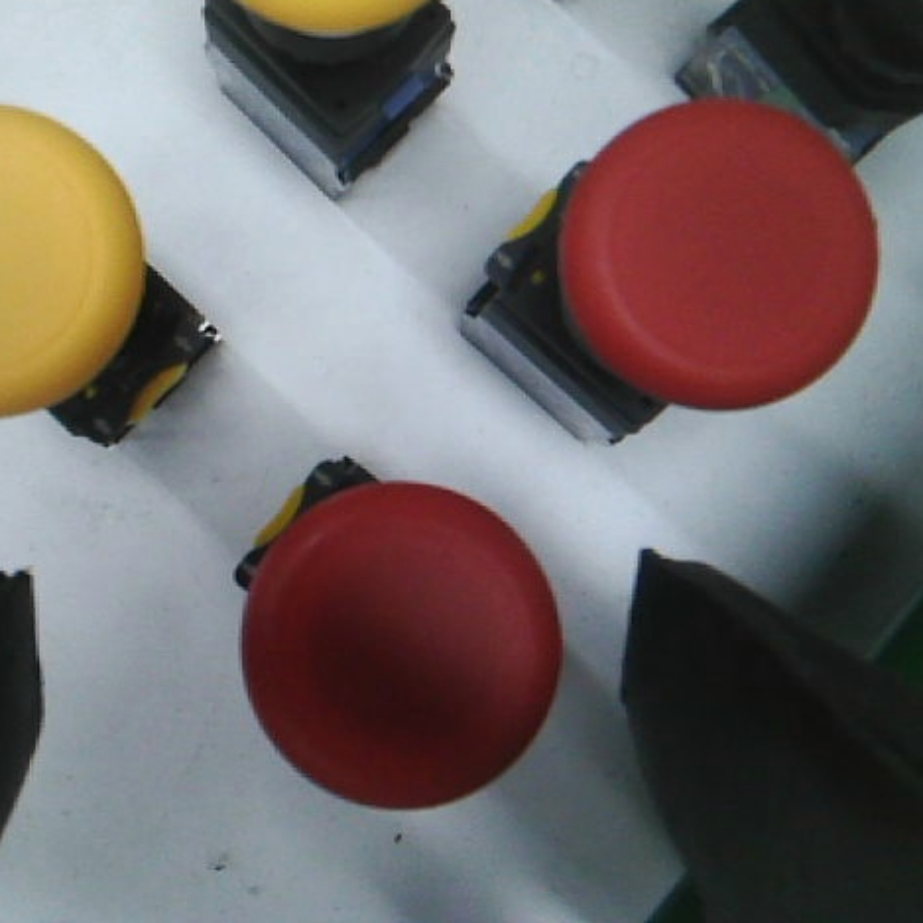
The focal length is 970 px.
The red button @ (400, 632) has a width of 4 cm.
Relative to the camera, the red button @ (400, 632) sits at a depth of 11 cm.
